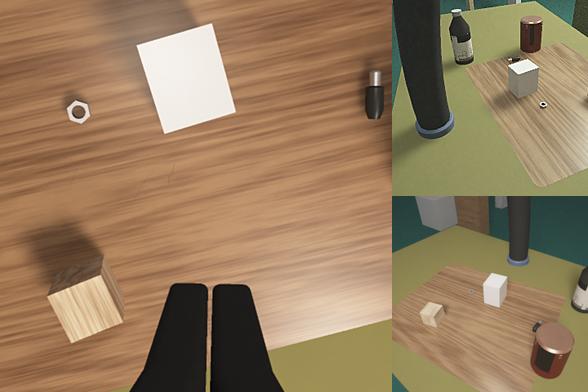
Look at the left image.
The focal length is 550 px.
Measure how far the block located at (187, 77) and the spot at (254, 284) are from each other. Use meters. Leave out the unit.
0.215
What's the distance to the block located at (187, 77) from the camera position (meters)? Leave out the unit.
0.371
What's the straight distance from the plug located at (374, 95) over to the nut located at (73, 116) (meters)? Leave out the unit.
0.246
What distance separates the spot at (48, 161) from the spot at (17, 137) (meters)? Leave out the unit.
0.030
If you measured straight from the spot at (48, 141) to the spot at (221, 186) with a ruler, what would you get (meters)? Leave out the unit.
0.148
